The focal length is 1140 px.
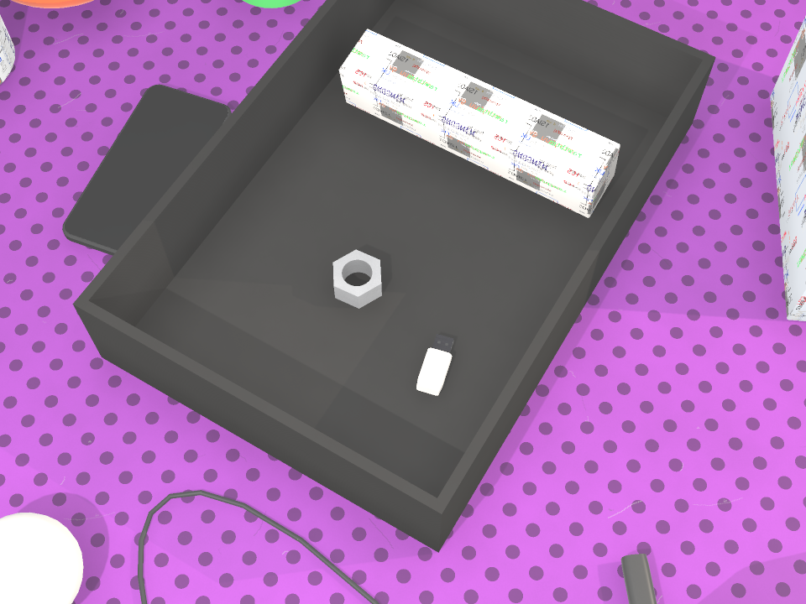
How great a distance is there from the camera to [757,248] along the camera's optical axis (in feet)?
2.632

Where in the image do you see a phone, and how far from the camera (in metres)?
[143,165], 0.828 metres

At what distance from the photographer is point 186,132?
0.842m

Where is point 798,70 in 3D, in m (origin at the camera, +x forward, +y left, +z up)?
(0.794, -0.275, 0.161)

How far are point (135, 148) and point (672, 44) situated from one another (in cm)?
39.1

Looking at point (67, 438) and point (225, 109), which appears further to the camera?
point (225, 109)

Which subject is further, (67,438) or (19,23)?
(19,23)

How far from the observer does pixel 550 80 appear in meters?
0.871

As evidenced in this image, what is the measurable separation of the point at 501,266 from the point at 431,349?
0.278ft

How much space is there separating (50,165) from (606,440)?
446mm

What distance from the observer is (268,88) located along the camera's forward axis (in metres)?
0.783

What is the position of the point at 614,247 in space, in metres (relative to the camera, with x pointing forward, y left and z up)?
(0.775, -0.143, 0.037)

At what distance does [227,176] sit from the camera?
791 millimetres

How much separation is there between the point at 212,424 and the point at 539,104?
343 millimetres

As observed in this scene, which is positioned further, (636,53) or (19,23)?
(19,23)

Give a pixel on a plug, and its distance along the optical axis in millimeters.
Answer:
[435,366], 747 millimeters

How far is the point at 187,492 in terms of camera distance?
71.5 cm

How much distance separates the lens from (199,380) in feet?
2.235

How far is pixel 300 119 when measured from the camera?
0.854 metres
